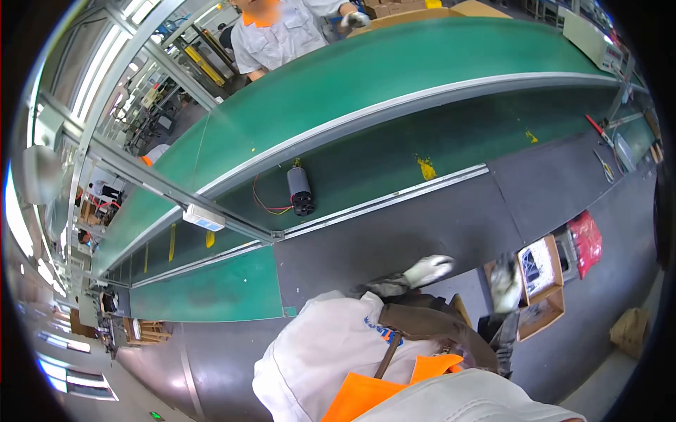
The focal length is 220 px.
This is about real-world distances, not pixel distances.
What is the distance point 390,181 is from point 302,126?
0.389 metres

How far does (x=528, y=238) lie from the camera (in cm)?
53.6

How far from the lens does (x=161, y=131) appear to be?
4209mm

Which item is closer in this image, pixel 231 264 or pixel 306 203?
pixel 306 203

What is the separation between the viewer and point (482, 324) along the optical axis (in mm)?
380

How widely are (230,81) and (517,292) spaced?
1847 millimetres

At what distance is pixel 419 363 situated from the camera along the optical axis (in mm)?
180

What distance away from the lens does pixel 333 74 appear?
660 mm

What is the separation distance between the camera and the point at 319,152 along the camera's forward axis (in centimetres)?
91.1

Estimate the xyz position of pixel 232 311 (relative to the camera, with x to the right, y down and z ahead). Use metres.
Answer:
(-0.525, 0.472, 0.890)

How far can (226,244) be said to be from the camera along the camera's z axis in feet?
3.101

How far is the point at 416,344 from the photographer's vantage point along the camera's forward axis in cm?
22.7

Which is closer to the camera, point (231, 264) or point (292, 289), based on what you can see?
point (292, 289)

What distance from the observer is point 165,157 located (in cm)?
65.5

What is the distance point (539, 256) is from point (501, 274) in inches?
28.53

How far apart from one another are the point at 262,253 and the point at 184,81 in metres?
0.768

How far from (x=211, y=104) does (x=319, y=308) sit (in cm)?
82.9

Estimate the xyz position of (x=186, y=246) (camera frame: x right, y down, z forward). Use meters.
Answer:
(-0.936, 0.191, 1.073)

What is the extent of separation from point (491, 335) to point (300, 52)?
1.292 metres

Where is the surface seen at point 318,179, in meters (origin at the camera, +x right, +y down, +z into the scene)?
(-0.086, -0.143, 0.867)
